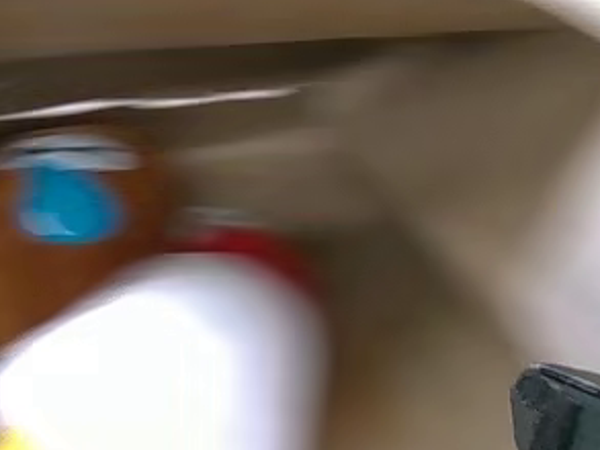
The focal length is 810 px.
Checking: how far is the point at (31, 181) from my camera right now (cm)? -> Roughly 20.9 cm from the viewpoint.
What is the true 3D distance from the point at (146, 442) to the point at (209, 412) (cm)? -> It's about 1.4 cm.
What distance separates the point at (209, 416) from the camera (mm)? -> The camera is 152 mm from the point at (209, 416).
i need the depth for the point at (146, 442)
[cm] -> I'd say 14.6 cm.
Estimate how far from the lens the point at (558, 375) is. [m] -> Somewhere near 0.100 m.
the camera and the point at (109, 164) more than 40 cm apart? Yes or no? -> no
